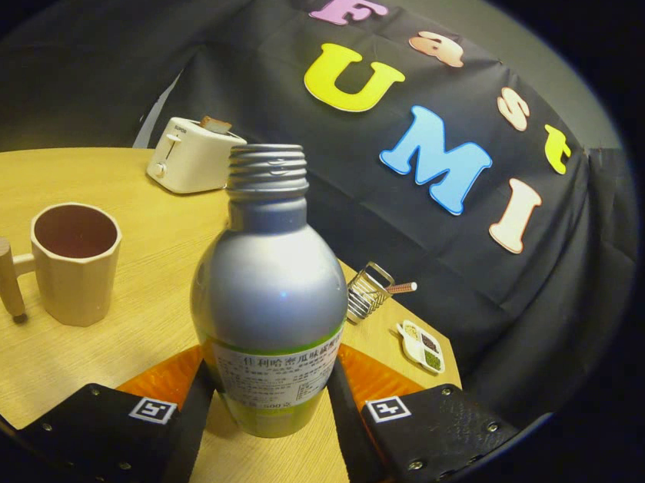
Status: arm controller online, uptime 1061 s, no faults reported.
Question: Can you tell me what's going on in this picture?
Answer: A gripper with orange fingers holds a silver bottle over a wooden table with a mug and a toaster, in front of a dark cloth decorated with colourful letters.

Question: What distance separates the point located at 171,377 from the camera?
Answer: I'd estimate 8.4 cm.

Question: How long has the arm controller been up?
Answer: The arm controller has been up for 1061 s.

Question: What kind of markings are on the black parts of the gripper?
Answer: Black-and-white square markers

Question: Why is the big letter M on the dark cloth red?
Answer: The big letter M is actually light blue, not red.

